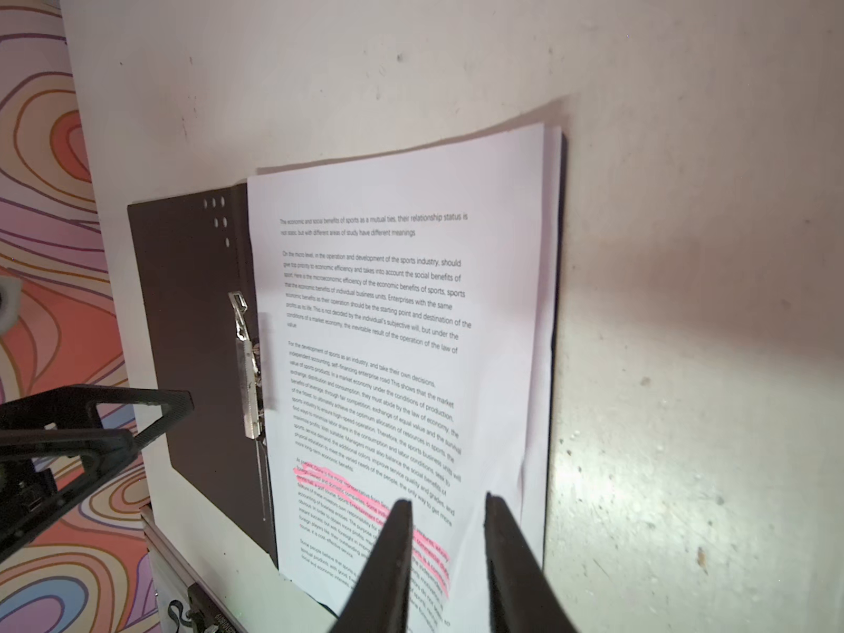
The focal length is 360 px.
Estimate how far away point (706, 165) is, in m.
0.11
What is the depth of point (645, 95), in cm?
11.7
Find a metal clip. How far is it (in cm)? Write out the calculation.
Location: (243, 344)
Opposite edges: (239, 292), (256, 439)
Apparent size = √((256 − 239)² + (439 − 292)²) = 148 px
Physical size ≈ 11.8 cm
Depth = focal length × physical size / apparent size = 360 × 11.8 / 148 = 28.7 cm
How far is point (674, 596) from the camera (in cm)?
13.5
